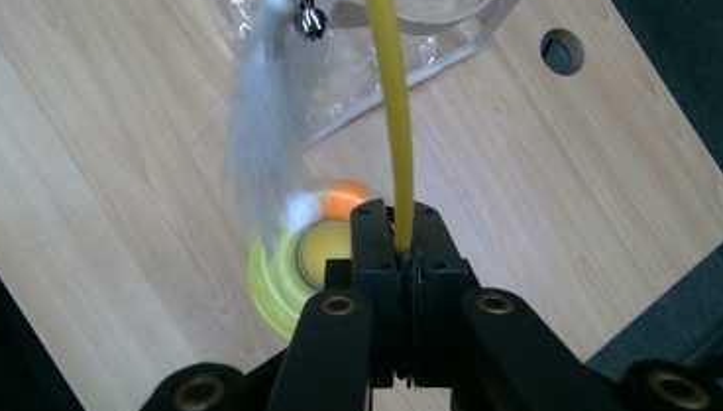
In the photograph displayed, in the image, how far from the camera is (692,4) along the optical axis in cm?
133.4

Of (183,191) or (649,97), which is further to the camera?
(649,97)

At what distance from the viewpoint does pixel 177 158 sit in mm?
340

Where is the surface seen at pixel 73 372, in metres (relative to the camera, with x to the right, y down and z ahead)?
(-0.211, 0.123, 0.309)

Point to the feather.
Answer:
(260,128)

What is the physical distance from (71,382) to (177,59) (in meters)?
0.26

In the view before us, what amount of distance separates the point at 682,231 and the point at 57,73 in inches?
22.94

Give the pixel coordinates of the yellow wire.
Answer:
(388, 87)

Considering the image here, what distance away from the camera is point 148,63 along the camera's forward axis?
1.128 feet

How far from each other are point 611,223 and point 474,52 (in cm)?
21.1

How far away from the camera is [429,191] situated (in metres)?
0.38

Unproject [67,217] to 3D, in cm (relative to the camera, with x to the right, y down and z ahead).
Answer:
(-22.3, 0.9, 31.9)

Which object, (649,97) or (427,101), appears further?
(649,97)

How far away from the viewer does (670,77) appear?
128.9cm

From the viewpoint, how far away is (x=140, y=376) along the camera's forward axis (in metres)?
0.32

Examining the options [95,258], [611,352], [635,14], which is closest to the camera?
[95,258]

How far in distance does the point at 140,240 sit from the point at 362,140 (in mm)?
196

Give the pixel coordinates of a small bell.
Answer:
(311,20)

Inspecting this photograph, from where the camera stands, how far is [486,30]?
0.38 meters

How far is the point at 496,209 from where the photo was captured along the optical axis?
390 mm
